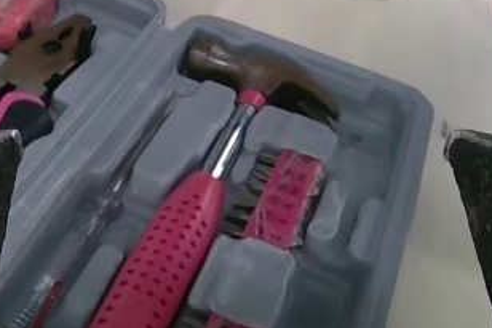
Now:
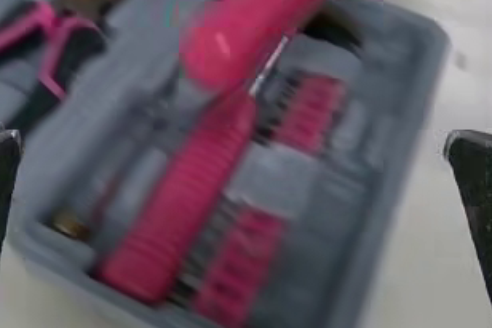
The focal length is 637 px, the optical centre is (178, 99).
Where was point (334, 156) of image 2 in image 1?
[313, 248]
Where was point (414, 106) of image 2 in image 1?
[400, 186]
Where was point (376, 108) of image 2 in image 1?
[358, 189]
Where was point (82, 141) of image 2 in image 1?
[19, 240]
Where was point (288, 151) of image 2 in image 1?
[261, 245]
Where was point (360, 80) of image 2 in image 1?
[338, 158]
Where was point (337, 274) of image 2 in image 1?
out of view
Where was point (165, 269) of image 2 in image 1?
out of view
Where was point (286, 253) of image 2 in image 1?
out of view
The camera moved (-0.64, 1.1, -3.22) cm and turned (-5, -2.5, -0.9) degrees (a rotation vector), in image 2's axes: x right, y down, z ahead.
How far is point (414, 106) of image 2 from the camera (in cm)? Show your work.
Same point in image 1: (400, 186)
Lens distortion: small
Without the rotation = (400, 186) rotated by (5, 2.5, 0.9) degrees = (429, 135)
Parallax in y = 135 − 106 = 29 px
Pixels from centre = 135 − 99 = 36 px
Depth = (focal length × move down − pixels from centre × move ahead) / parallax = (637 × 1.1 − 36 × (-3.22)) / 29 = (700.7 − (-115.92)) / 29 = 816.62 / 29 = 28.2 cm
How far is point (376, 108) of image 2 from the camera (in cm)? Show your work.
Same point in image 1: (358, 189)
Lens distortion: small
Without the rotation = (358, 189) rotated by (5, 2.5, 0.9) degrees = (386, 137)
Parallax in y = 137 − 108 = 29 px
Pixels from centre = 137 − 99 = 38 px
Depth = (focal length × move down − pixels from centre × move ahead) / parallax = (637 × 1.1 − 38 × (-3.22)) / 29 = (700.7 − (-122.36)) / 29 = 823.06 / 29 = 28.4 cm
